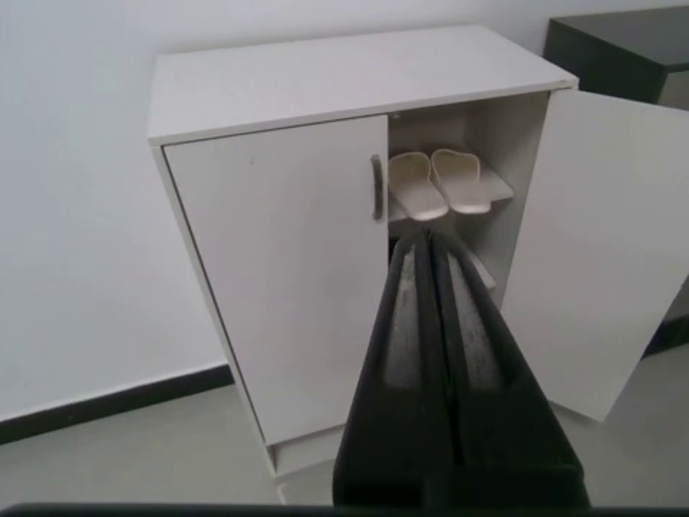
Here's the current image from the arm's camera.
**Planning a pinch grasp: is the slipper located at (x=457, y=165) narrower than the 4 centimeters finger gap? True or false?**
false

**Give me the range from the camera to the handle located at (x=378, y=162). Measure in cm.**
about 55 centimeters

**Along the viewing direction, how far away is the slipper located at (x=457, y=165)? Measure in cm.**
about 77 centimeters

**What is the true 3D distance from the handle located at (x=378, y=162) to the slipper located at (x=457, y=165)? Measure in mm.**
about 256 millimeters

